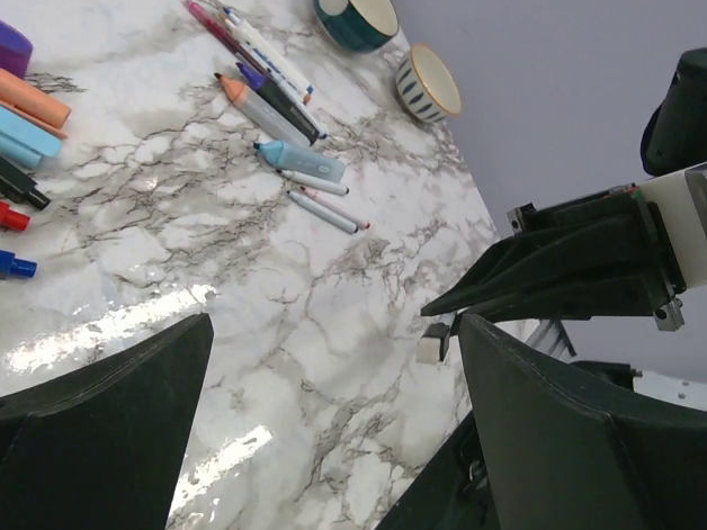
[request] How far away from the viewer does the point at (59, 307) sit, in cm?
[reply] Approximately 24.2 centimeters.
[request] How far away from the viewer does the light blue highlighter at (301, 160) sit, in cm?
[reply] Approximately 40.6 centimeters.
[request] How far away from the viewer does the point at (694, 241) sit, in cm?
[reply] Approximately 20.8 centimeters.
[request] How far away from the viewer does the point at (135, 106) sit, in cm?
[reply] Approximately 32.2 centimeters.
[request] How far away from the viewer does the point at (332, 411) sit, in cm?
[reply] Approximately 35.0 centimeters.
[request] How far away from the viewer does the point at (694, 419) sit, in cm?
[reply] Approximately 6.3 centimeters.
